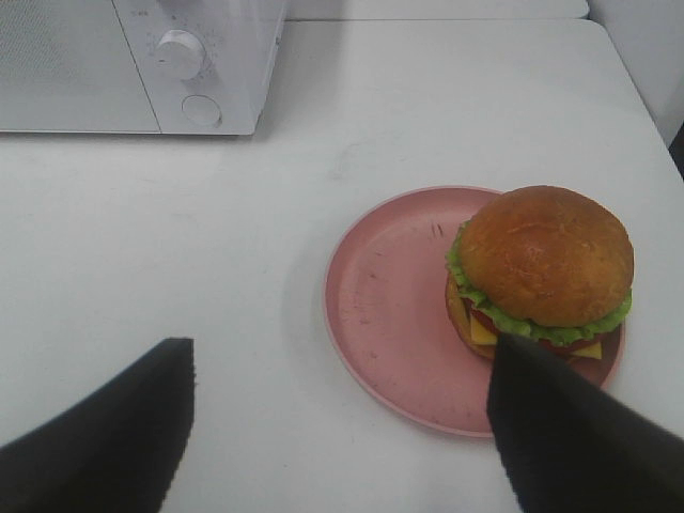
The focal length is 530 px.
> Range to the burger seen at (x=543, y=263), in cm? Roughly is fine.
31 cm
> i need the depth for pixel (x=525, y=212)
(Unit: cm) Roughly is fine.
33 cm
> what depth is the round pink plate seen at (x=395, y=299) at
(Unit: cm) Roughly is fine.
41 cm
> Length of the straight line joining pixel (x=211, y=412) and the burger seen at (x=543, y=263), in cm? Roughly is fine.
24 cm
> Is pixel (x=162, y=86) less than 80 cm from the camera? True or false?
true
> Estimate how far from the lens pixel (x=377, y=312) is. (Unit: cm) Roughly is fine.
40 cm
